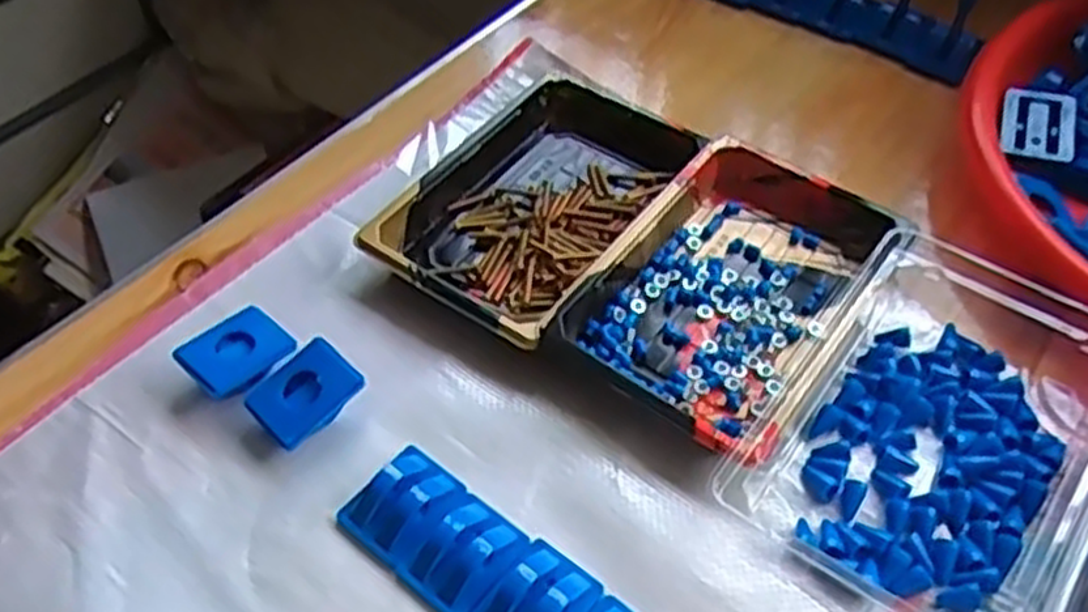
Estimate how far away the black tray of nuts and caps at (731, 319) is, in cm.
43.8
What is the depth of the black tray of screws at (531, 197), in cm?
48.2
